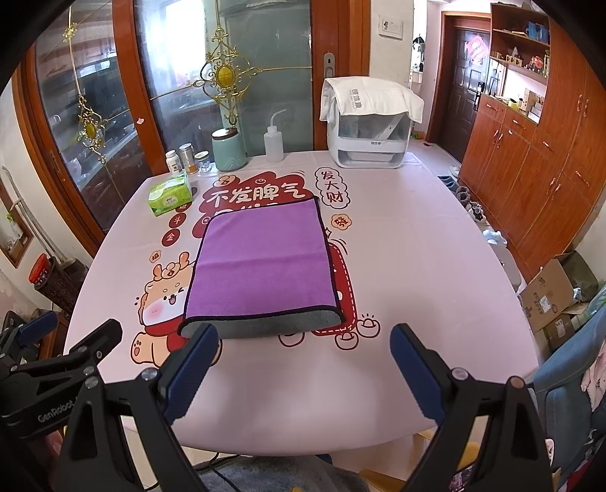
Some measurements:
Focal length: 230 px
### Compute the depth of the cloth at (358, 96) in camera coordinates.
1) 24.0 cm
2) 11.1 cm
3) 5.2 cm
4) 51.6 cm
4

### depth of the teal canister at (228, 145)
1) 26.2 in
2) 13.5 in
1

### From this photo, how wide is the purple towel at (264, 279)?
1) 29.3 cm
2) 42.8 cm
1

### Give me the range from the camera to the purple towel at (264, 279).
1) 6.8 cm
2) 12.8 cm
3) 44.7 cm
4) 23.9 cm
3

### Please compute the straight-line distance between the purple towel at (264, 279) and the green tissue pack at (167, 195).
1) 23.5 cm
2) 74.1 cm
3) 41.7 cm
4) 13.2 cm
3

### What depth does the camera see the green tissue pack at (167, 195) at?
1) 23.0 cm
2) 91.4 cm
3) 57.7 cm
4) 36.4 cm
3

